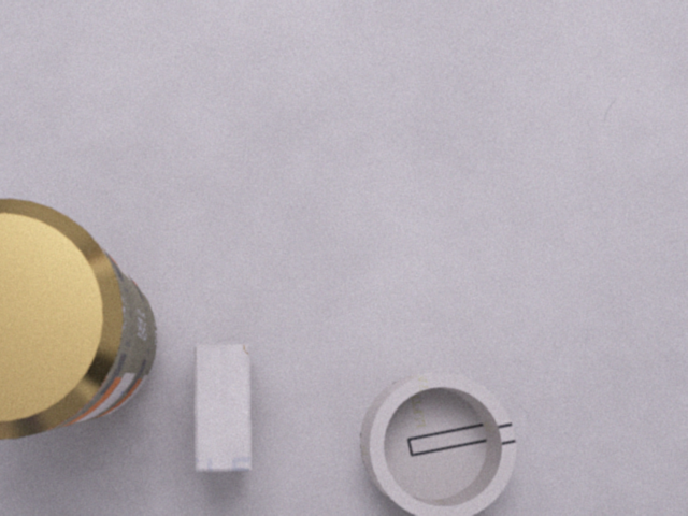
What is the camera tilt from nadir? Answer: About 8 degrees
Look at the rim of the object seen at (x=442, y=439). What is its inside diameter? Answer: About 1.4 in
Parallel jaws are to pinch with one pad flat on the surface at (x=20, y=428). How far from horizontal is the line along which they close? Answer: About 45 degrees
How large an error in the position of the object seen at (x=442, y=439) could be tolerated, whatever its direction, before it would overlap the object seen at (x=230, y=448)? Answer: About 1.4 in
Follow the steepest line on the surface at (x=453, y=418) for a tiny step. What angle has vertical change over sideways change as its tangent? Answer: About 0 degrees
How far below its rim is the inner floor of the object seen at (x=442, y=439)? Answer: About 0.8 in
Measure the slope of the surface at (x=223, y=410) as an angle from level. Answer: About 0 degrees
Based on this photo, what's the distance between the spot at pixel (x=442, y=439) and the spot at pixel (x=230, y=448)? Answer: About 3.2 in
